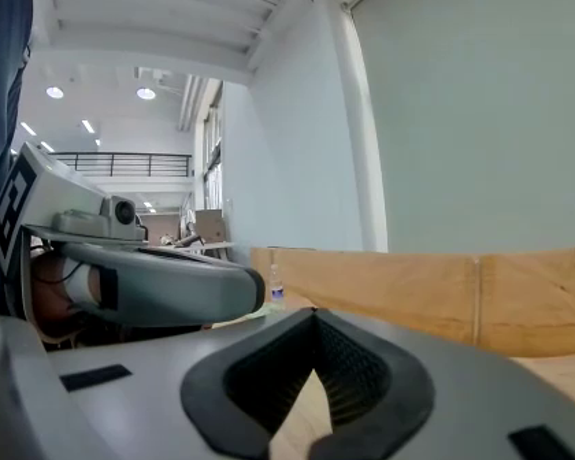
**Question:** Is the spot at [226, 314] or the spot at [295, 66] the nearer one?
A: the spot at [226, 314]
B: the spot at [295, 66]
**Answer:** A

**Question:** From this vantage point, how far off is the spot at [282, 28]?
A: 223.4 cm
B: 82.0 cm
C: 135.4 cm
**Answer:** C

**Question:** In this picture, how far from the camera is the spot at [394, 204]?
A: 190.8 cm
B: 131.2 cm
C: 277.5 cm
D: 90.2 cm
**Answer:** D

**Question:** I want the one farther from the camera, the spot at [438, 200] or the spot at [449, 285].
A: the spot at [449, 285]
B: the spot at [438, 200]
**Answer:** B

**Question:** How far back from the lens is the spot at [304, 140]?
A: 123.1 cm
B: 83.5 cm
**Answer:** A

